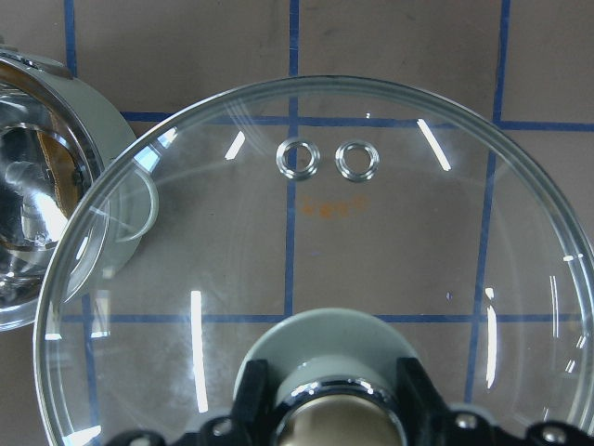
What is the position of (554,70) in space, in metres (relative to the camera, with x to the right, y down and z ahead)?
(0.292, -0.174, 0.495)

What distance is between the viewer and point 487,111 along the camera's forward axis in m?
0.50

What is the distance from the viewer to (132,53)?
1.535 ft

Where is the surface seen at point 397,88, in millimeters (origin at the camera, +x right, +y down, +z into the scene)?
(40, -56, 182)

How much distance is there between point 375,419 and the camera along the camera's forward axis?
124 mm

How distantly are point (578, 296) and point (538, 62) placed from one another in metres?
0.40

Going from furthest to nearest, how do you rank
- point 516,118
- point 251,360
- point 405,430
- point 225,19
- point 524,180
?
point 516,118 > point 225,19 > point 524,180 > point 251,360 > point 405,430

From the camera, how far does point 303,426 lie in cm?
12.2

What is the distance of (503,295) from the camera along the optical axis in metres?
0.52

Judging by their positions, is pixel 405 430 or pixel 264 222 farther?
pixel 264 222

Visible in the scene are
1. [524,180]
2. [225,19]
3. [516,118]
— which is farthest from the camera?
[516,118]

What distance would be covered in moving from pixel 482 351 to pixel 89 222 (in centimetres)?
51.4

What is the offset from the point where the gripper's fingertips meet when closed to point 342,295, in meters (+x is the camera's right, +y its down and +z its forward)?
(0.039, 0.033, 0.367)

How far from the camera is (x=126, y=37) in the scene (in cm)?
46.5

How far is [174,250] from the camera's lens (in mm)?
455

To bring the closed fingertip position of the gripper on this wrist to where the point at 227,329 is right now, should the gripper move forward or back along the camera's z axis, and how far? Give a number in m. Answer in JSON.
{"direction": "forward", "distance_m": 0.291}

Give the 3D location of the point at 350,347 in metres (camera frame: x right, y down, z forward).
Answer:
(0.017, 0.044, 0.150)

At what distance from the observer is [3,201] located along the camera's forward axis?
1.386ft

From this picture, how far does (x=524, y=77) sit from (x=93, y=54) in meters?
0.49

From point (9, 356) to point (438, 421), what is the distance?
57.3cm

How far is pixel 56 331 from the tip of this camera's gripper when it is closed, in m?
0.13

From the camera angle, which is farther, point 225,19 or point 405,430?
point 225,19

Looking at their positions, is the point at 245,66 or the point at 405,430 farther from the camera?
the point at 245,66

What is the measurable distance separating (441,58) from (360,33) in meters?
0.10

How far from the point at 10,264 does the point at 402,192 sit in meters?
0.42

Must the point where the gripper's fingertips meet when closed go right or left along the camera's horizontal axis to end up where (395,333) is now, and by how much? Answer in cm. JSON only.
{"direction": "right", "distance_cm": 2.3}

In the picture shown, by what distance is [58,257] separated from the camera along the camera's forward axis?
0.18 metres
